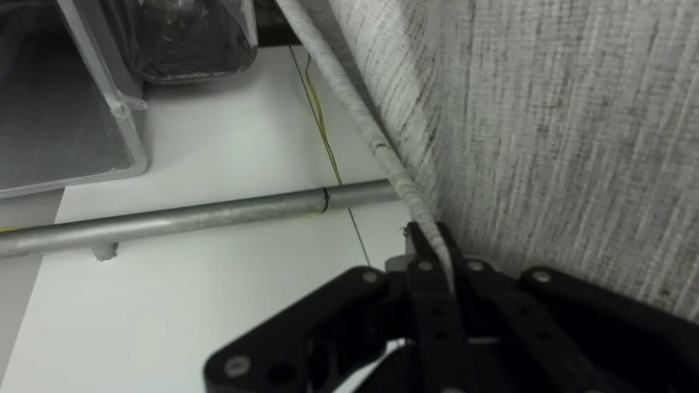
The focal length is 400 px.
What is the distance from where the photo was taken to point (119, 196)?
0.851m

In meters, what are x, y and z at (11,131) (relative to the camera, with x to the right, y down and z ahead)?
(-0.765, -0.148, 0.901)

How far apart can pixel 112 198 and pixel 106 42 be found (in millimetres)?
314

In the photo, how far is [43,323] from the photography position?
646 millimetres

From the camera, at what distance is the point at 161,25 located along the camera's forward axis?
988 mm

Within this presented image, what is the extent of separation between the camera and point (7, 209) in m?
0.821

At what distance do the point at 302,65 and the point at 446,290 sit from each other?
125.4 centimetres

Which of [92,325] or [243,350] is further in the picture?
[92,325]

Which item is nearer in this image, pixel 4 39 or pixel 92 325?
pixel 92 325

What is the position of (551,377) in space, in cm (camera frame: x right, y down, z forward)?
(3.7, 3.4, 7.5)

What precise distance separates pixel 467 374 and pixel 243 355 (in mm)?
48

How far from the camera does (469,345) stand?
88mm

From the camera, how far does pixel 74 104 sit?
0.971 m

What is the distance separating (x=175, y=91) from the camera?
1.125 m

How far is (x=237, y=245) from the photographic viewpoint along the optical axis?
2.458 feet

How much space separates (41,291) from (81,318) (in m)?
0.096

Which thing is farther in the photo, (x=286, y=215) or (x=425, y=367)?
(x=286, y=215)

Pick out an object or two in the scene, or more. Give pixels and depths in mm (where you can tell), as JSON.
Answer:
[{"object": "grey rail", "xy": [218, 221], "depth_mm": 715}, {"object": "curtain", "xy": [557, 125]}]
